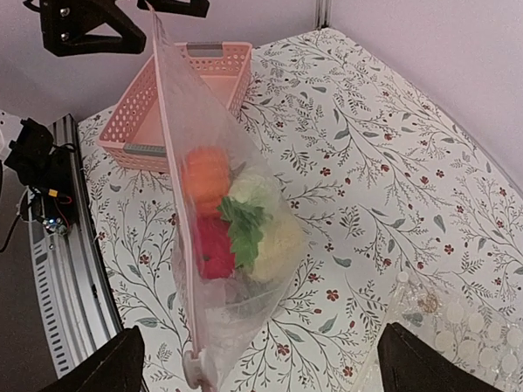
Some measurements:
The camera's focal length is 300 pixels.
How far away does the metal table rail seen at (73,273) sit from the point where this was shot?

About 39.7 centimetres.

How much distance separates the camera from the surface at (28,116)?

About 53.4 centimetres.

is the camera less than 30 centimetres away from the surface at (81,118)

No.

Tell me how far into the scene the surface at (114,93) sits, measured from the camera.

About 63.2 centimetres.

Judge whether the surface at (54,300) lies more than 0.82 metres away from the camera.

No.

